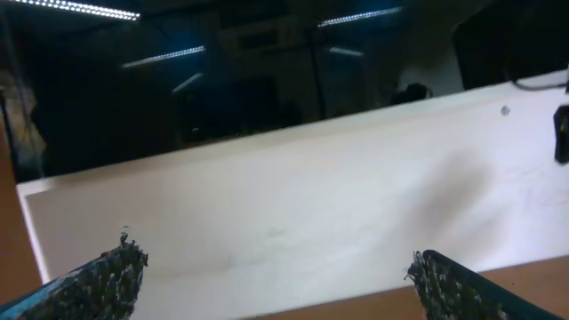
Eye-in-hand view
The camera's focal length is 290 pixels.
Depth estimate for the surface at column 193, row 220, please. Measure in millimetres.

618 millimetres

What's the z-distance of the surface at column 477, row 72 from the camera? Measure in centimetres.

63.0 centimetres

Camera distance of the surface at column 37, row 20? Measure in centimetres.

62.4 centimetres

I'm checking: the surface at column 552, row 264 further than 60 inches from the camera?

no

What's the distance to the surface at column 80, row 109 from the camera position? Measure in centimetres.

63.3 centimetres

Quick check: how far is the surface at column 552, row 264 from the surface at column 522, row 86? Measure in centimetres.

38.0 centimetres

